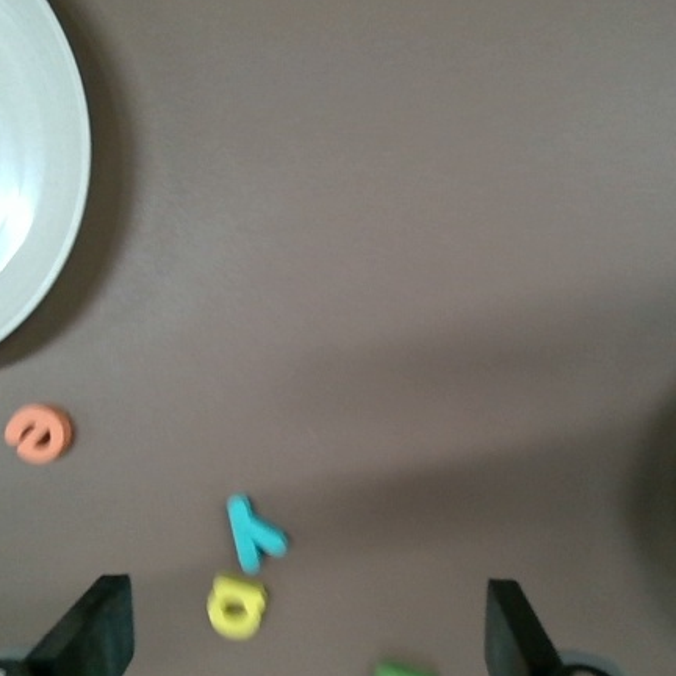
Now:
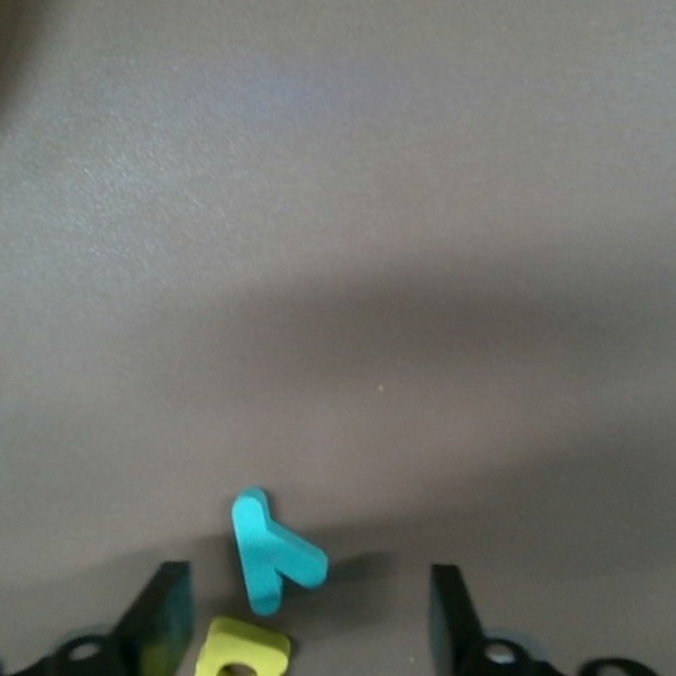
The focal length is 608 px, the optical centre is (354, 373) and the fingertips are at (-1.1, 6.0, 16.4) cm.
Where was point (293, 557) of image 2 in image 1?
[265, 538]
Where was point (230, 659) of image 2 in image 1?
[229, 600]
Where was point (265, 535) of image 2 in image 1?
[248, 523]
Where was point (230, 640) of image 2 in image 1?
[228, 588]
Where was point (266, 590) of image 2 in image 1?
[250, 558]
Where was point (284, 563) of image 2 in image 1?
[260, 541]
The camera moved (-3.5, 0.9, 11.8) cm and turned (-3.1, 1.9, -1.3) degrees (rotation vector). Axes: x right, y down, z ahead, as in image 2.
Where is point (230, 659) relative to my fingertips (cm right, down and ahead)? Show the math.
Match in image 1: (229, 600)
Lens distortion: small
Without the rotation = (229, 600) rotated by (3.1, -1.9, 1.3) degrees = (206, 562)
Parallax in y = 562 - 659 = -97 px
Pixels from centre = 562 - 373 = 189 px
Depth = (focal length * move down - pixels from centre * move ahead) / parallax = (608 * 0.9 - 189 * 11.8) / (-97) = (547.2 - 2230.2) / (-97) = -1683 / (-97) = 17.4 cm
Right of the camera = (x - centre x) * depth / focal length = (230 - 354) * 17.4 / 608 = -3.5 cm
Down from the camera = (y - centre y) * depth / focal length = (659 - 373) * 17.4 / 608 = 8.2 cm
Offset = (right, down, depth) - fingertips = (-3.5, 8.2, 17.4) - (-1.1, 6.0, 16.4) = (-2.4, 2.2, 1.0) cm
If I closed now, would that point be between the fingertips? no
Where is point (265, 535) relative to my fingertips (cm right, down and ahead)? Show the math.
Match in image 1: (248, 523)
Lens distortion: small
Without the rotation = (248, 523) rotated by (3.1, -1.9, 1.3) degrees = (225, 487)
Parallax in y = 487 - 535 = -48 px
Pixels from centre = 487 - 373 = 114 px
Depth = (focal length * move down - pixels from centre * move ahead) / parallax = (608 * 0.9 - 114 * 11.8) / (-48) = (547.2 - 1345.2) / (-48) = -798 / (-48) = 16.6 cm
Right of the camera = (x - centre x) * depth / focal length = (265 - 354) * 16.6 / 608 = -2.4 cm
Down from the camera = (y - centre y) * depth / focal length = (535 - 373) * 16.6 / 608 = 4.4 cm
Offset = (right, down, depth) - fingertips = (-2.4, 4.4, 16.6) - (-1.1, 6.0, 16.4) = (-1.3, -1.6, 0.2) cm
If I closed now, would that point be between the fingertips? maybe
